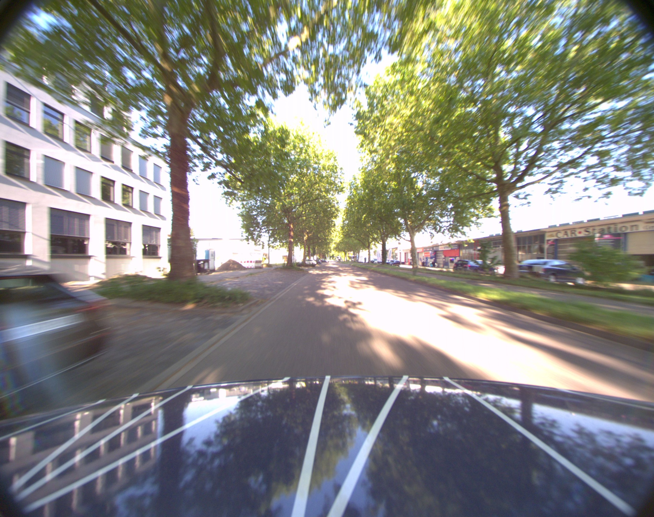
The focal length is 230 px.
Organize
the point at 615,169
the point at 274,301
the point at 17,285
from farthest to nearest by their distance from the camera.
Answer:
the point at 615,169 > the point at 274,301 > the point at 17,285

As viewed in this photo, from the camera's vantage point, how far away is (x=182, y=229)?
23.5 ft

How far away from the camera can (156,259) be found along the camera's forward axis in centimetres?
2391

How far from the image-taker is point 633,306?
6132mm

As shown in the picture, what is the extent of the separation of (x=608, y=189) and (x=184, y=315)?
22097mm

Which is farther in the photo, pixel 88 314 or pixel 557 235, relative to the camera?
pixel 557 235

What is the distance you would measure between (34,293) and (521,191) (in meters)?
23.1

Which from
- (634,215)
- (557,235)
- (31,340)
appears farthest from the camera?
(557,235)

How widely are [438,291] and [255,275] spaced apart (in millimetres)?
15036

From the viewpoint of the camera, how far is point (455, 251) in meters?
45.1

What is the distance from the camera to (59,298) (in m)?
2.69

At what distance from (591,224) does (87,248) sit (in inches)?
1695

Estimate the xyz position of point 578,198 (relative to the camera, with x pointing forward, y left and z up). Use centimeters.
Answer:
(1374, -1500, 372)

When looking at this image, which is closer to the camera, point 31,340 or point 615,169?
point 31,340

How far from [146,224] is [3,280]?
2478 cm

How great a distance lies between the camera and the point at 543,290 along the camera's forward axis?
343 inches

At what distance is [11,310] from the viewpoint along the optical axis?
2168mm

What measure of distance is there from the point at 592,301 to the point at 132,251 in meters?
29.4

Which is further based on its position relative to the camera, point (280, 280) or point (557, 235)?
point (557, 235)

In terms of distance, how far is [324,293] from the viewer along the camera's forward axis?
9440mm

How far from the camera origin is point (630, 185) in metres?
11.8

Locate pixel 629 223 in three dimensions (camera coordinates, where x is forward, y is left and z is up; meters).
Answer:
(18.94, -24.88, 3.11)

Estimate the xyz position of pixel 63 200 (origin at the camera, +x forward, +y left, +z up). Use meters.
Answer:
(15.47, 17.83, 4.08)
